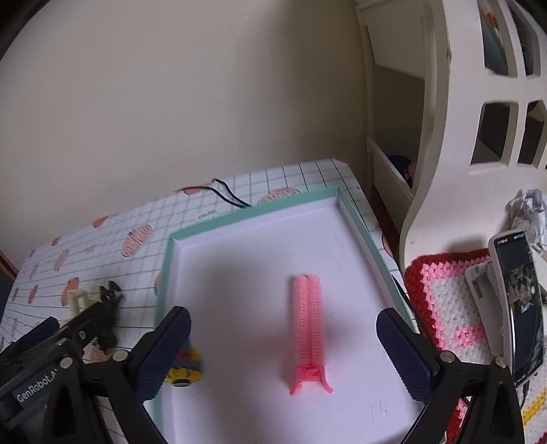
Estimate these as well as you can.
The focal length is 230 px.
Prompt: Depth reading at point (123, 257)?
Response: 318 millimetres.

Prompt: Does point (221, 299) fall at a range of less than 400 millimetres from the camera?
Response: Yep.

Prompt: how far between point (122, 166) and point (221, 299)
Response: 434 millimetres.

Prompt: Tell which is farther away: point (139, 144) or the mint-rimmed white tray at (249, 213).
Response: Point (139, 144).

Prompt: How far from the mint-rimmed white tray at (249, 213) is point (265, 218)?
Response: 22 millimetres.

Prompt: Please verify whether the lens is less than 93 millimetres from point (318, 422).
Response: Nope.

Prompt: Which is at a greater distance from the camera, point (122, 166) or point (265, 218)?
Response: Point (122, 166).

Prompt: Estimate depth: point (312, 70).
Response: 334 millimetres.

